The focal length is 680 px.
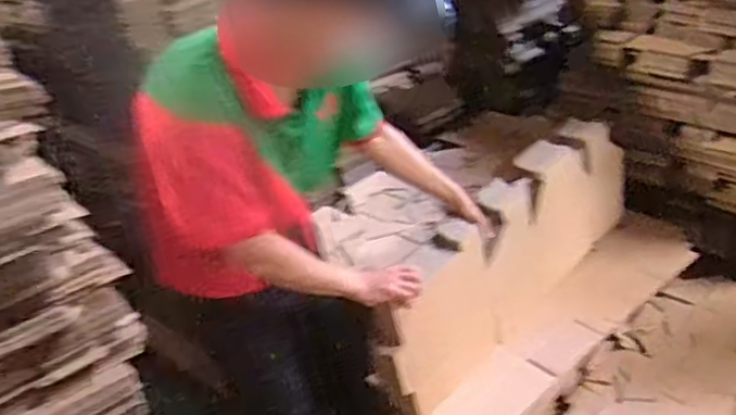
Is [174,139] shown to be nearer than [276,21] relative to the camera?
Yes

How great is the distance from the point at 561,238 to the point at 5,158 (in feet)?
4.10

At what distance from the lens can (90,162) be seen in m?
2.35

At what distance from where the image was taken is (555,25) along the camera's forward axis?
2.31m

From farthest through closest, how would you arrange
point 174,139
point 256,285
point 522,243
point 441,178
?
point 522,243
point 441,178
point 256,285
point 174,139

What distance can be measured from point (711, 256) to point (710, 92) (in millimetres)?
653

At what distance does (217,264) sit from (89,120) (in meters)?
1.15

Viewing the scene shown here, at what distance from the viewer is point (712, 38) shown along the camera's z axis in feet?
5.83

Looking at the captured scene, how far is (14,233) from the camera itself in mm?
1694

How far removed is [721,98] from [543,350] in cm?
90.9

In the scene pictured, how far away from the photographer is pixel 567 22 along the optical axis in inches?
88.43

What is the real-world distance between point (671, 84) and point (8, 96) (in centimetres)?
167.5

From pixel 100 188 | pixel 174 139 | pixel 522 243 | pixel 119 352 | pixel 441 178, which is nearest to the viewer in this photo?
pixel 174 139

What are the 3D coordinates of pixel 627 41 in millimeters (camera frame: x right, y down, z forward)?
(809, -521, 2036)

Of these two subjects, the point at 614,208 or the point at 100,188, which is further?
the point at 100,188

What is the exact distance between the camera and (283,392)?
1.96 meters

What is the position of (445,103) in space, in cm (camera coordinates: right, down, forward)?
(27.0, -34.4, 229.5)

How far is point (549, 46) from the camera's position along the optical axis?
2381 millimetres

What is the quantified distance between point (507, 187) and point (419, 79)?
2.166ft

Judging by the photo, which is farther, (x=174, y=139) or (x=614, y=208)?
(x=614, y=208)

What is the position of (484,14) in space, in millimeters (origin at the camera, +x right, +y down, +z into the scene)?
(433, -696, 2484)

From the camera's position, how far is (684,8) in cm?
182.5

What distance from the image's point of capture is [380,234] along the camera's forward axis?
172.4 cm
